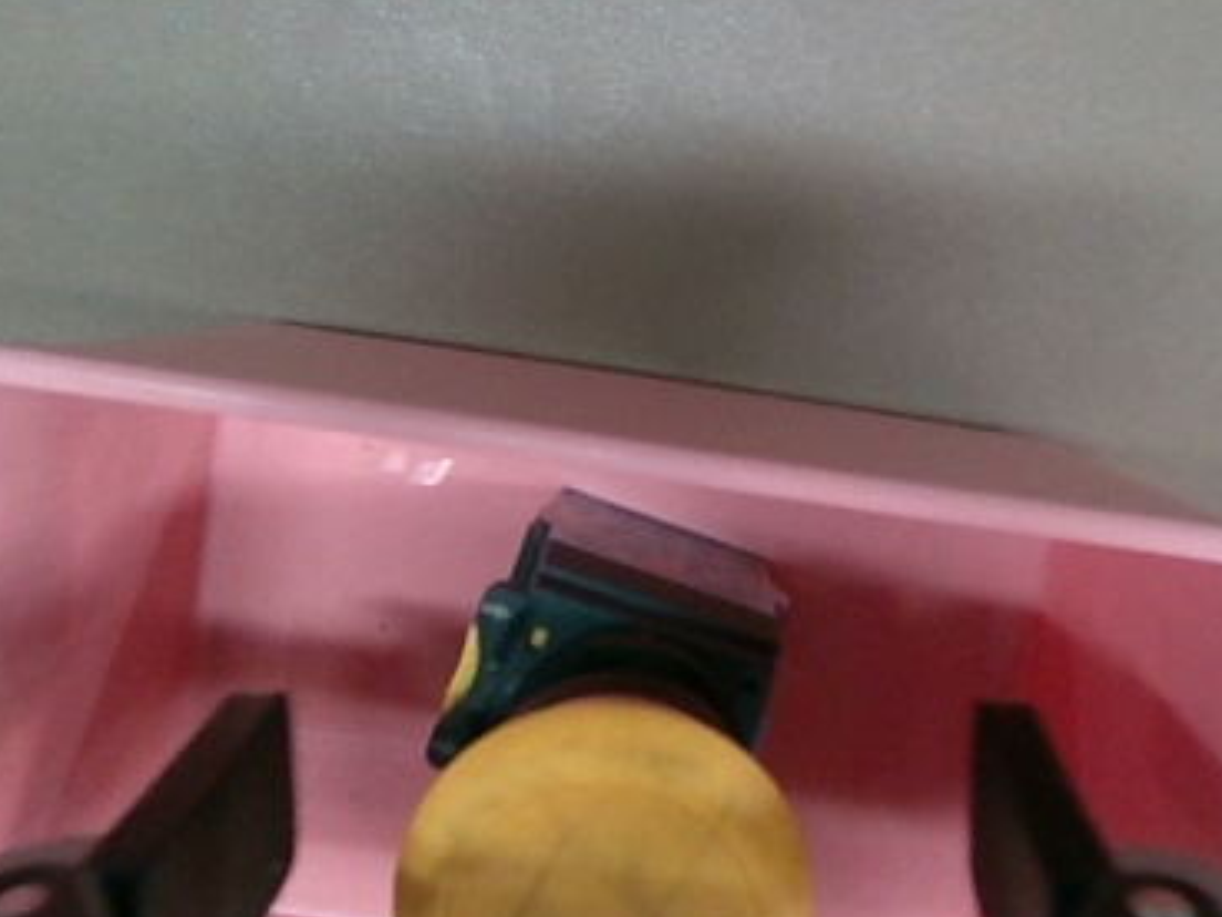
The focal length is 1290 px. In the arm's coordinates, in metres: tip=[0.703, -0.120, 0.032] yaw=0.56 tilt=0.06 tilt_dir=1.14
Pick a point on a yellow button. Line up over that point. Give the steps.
Yellow button: at (602, 885)
Spot straight below the gripper: (644, 745)
Gap right in the image ≈ -0.004 m
Gap up in the image ≈ 0.009 m (measured in the arm's xy plane; from this camera angle, the point appears below the landing spot)
Image right, in the arm's axes = (cos(yaw), sin(yaw)) = (cos(0.56), sin(0.56)) = (0.847, 0.531)
Image up, in the arm's axes = (-sin(yaw), cos(yaw)) = (-0.531, 0.847)
Move = gap right × image right + gap up × image up = -0.004 × (0.847, 0.531) + 0.009 × (-0.531, 0.847) = (-0.008, 0.005) m
Goal = tip + move = (0.703, -0.120) + (-0.008, 0.005) = (0.695, -0.115) m
Length of the move = √((-0.008)² + 0.005²) = 0.009 m
Lined up already (within 0.02 m)? 0.009 < 0.02, so yes
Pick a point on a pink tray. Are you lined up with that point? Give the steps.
Pink tray: at (28, 503)
Spot straight below the gripper: (644, 745)
Gap right in the image ≈ -0.065 m
Gap up in the image ≈ 0.039 m
Image right, in the arm's axes = (cos(yaw), sin(yaw)) = (cos(0.56), sin(0.56)) = (0.847, 0.531)
Image up, in the arm's axes = (-sin(yaw), cos(yaw)) = (-0.531, 0.847)
Move = gap right × image right + gap up × image up = -0.065 × (0.847, 0.531) + 0.039 × (-0.531, 0.847) = (-0.076, -0.001) m
Goal = tip + move = (0.703, -0.120) + (-0.076, -0.001) = (0.627, -0.121) m
Length of the move = √((-0.076)² + (-0.001)²) = 0.076 m
Lined up (within 0.02 m)? 0.076 ≥ 0.02, so no
